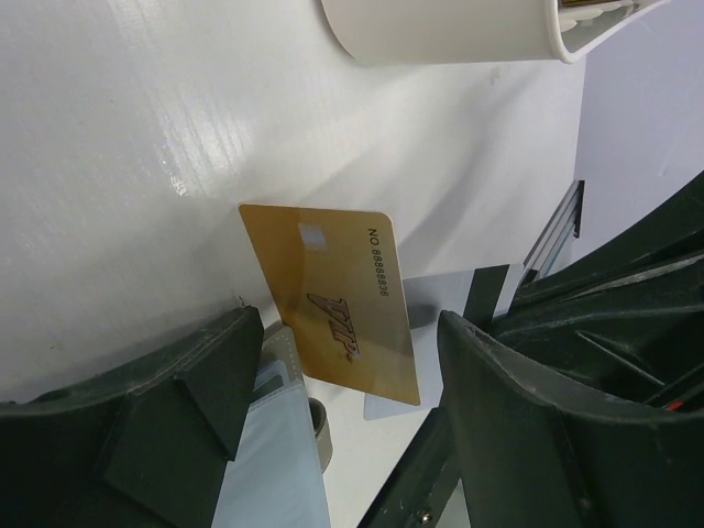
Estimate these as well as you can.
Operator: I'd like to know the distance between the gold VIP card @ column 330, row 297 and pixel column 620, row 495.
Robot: Approximately 10 cm.
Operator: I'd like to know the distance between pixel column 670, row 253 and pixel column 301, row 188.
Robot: Approximately 15 cm.
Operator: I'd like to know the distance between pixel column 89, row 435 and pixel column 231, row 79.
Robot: Approximately 10 cm.
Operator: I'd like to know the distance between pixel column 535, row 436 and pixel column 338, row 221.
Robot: Approximately 8 cm.
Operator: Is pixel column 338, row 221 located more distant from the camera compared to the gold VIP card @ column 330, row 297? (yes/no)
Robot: No
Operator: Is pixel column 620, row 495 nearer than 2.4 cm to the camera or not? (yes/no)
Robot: No
